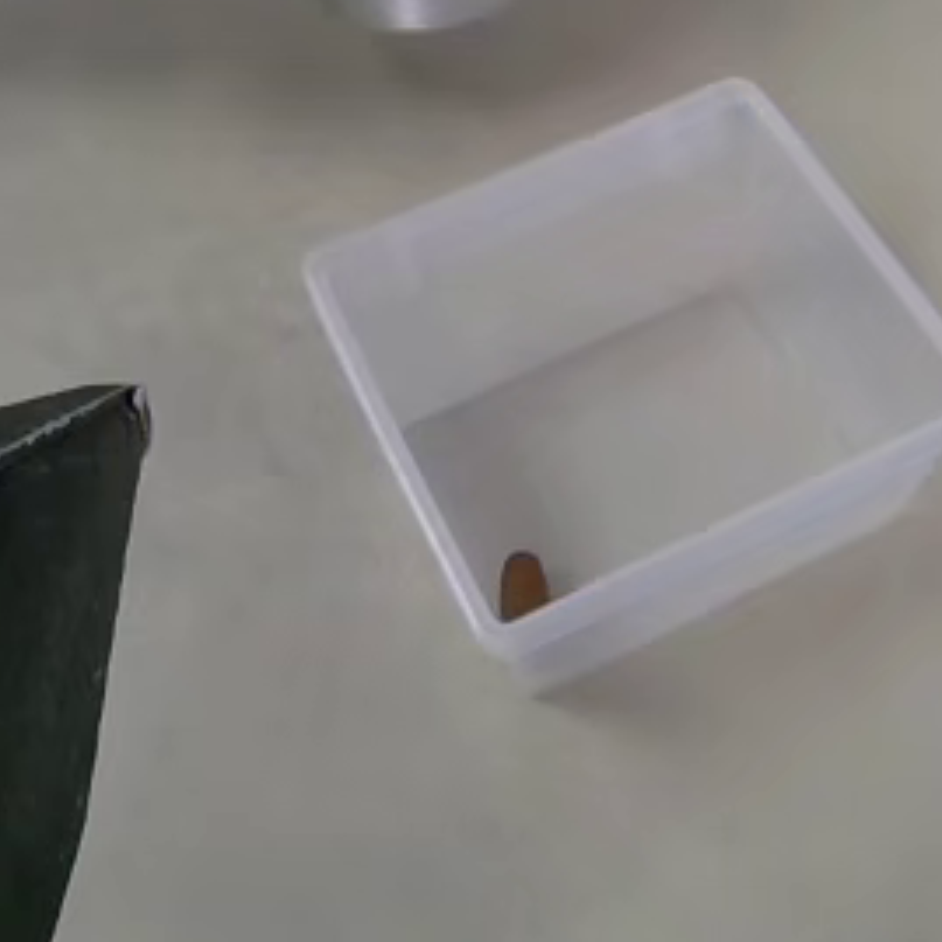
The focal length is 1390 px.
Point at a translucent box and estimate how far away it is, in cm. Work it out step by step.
Position in the image: (642, 386)
Opposite edges: (554, 151), (766, 581)
Span in pixels = sqrt((766 - 554)^2 + (581 - 151)^2) = 479 px
Physical span: about 8.3 cm
Depth = focal length * physical span / span in pixels = 1390 * 8.3 / 479 = 24.1 cm
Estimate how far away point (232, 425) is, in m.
0.255
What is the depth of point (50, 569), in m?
0.082
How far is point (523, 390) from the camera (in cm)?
25.4
